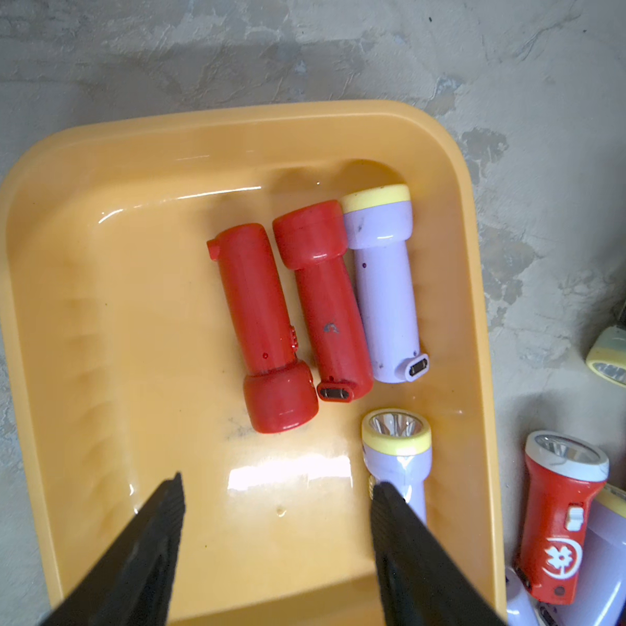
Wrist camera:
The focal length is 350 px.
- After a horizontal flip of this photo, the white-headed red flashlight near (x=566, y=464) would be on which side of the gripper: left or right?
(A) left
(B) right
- (A)
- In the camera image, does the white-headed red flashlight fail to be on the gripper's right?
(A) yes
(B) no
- (B)
